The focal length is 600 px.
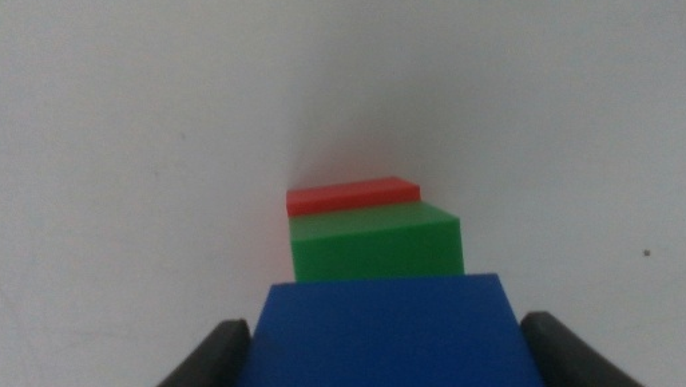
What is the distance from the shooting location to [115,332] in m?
0.268

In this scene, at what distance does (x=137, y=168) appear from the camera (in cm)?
26.4

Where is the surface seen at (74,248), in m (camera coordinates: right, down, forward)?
(-0.114, 0.023, 0.264)

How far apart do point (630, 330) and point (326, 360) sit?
0.764 feet

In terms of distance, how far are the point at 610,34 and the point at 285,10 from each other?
152 millimetres

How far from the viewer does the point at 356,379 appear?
0.111 meters

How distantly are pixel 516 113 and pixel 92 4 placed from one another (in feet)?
0.623

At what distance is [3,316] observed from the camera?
0.863 ft

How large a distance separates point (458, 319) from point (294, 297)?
40 millimetres

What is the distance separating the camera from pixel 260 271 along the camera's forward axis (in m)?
0.272

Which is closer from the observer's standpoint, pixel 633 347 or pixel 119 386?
pixel 119 386

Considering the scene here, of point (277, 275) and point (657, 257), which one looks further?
point (657, 257)

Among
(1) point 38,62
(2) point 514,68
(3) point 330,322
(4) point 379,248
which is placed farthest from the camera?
(2) point 514,68

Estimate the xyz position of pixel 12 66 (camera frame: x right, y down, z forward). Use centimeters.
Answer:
(-13.4, -5.2, 25.7)

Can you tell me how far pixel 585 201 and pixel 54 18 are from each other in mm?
249

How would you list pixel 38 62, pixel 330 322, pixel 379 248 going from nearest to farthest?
pixel 330 322, pixel 379 248, pixel 38 62

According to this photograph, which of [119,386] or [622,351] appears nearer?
[119,386]

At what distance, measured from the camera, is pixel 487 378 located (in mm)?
111

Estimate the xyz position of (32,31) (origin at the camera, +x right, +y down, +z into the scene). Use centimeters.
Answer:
(-12.6, -6.6, 25.6)

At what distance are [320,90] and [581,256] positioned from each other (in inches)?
5.84

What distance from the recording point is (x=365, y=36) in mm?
272

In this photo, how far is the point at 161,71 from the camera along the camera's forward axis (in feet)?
0.862

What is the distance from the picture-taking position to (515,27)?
279mm
